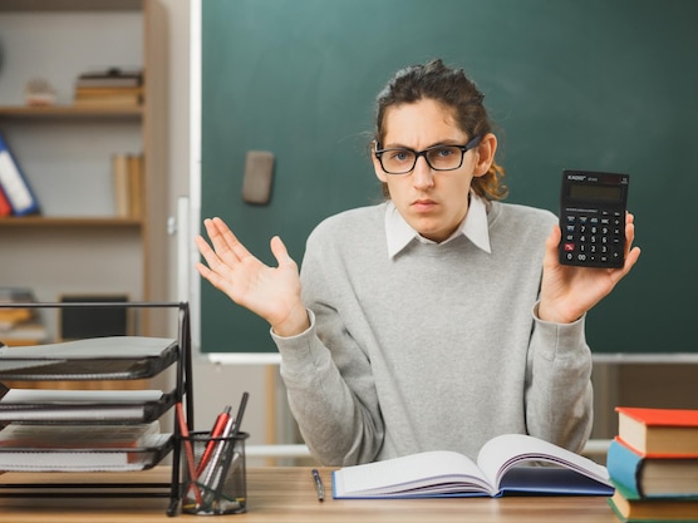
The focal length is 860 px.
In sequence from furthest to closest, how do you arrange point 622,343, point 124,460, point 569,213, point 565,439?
1. point 622,343
2. point 565,439
3. point 569,213
4. point 124,460

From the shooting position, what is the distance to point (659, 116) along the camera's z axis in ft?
8.48

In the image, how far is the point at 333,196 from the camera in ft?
8.45

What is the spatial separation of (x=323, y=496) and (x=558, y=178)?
5.54ft

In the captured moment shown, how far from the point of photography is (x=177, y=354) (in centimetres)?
112

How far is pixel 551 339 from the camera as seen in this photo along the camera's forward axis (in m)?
1.36

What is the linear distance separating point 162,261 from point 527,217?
1.79m

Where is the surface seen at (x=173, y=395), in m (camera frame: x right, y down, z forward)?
(-0.22, 0.17, 1.09)

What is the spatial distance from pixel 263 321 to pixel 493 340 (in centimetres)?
109

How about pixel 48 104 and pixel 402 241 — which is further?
pixel 48 104

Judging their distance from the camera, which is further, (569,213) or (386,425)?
(386,425)

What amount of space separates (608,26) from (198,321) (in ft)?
4.93

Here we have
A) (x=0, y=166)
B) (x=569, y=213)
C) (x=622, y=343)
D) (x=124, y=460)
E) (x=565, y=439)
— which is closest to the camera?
(x=124, y=460)

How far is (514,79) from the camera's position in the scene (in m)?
2.58

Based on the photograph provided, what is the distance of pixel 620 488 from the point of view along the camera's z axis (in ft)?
3.27

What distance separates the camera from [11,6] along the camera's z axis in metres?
3.24

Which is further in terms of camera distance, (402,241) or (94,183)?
(94,183)

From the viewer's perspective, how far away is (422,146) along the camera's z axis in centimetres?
153

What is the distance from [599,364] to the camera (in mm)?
2831

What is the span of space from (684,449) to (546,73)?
1.81 m

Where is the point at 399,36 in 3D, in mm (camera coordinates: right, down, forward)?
(151, -668, 2569)

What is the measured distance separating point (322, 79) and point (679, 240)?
1169 millimetres

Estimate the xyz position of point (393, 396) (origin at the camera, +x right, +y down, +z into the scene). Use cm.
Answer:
(8, 25, 162)
